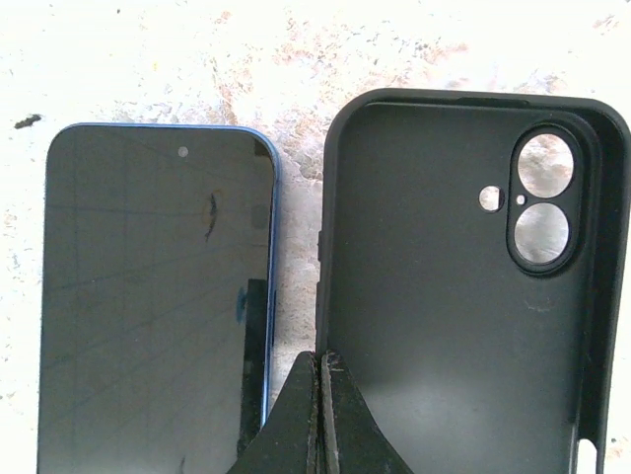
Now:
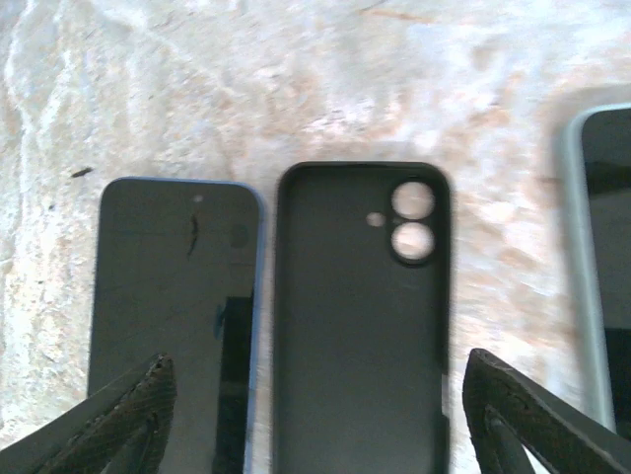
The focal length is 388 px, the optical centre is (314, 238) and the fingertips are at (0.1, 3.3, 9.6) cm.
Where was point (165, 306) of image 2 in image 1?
[141, 308]
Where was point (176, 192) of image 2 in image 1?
[155, 143]
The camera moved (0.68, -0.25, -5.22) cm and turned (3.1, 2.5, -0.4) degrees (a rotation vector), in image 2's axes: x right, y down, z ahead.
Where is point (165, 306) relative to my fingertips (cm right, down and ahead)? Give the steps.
Same point in image 1: (141, 308)
Lens distortion: small
With the camera's turn undone = (141, 308) rotated by (-3.1, -2.5, 0.4) degrees = (118, 330)
Shift in x = 118 − 165 = -47 px
Pixels from centre = 118 − 314 = -196 px
Depth = (focal length × move right − pixels from centre × move ahead) / shift = (388 × 0.68 − (-196) × (-5.22)) / (-47) = (263.84 − 1023.12) / (-47) = -759.28 / (-47) = 16.2 cm
Right of the camera = (x − centre x) × depth / focal length = (165 − 314) × 16.2 / 388 = -6.2 cm
Down from the camera = (y − centre y) × depth / focal length = (306 − 238) × 16.2 / 388 = 2.8 cm
From the fingertips = (right, down, depth) − fingertips = (-6.2, 2.8, 16.2) − (0.1, 3.3, 9.6) = (-6.3, -0.5, 6.6) cm
Between the fingers? no
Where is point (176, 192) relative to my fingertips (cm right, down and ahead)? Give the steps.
Same point in image 1: (155, 143)
Lens distortion: small
With the camera's turn undone = (155, 143) rotated by (-3.1, -2.5, 0.4) degrees = (137, 162)
Shift in x = 137 − 176 = -39 px
Pixels from centre = 137 − 314 = -177 px
Depth = (focal length × move right − pixels from centre × move ahead) / shift = (388 × 0.68 − (-177) × (-5.22)) / (-39) = (263.84 − 923.94) / (-39) = -660.1 / (-39) = 16.9 cm
Right of the camera = (x − centre x) × depth / focal length = (176 − 314) × 16.9 / 388 = -6.0 cm
Down from the camera = (y − centre y) × depth / focal length = (192 − 238) × 16.9 / 388 = -2.0 cm
From the fingertips = (right, down, depth) − fingertips = (-6.0, -2.0, 16.9) − (0.1, 3.3, 9.6) = (-6.1, -5.3, 7.3) cm
Between the fingers? no
